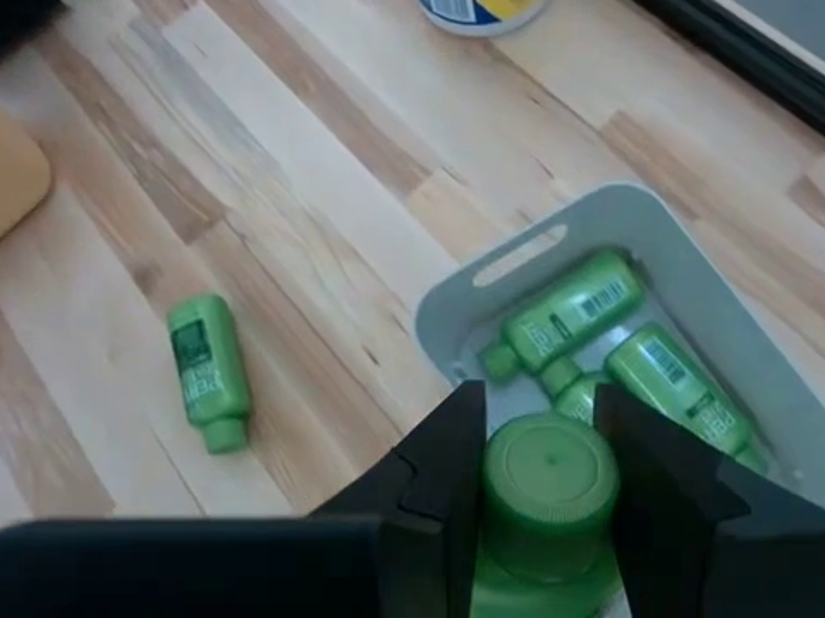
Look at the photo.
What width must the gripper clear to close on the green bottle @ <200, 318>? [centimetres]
3.6
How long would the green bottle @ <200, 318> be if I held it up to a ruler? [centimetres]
10.1
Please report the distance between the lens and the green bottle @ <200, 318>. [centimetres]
35.0
